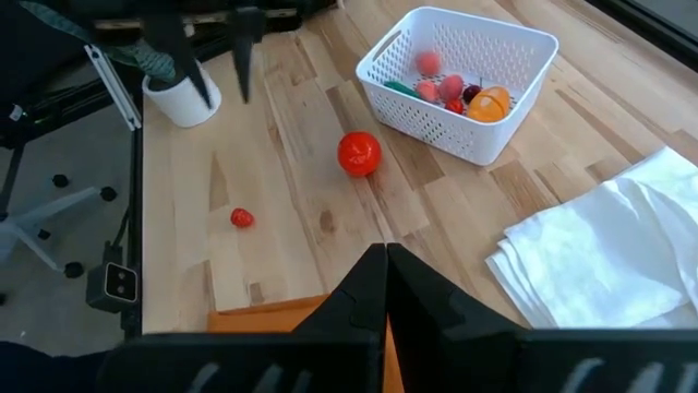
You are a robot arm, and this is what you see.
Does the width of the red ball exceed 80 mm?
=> nope
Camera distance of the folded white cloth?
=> 333 mm
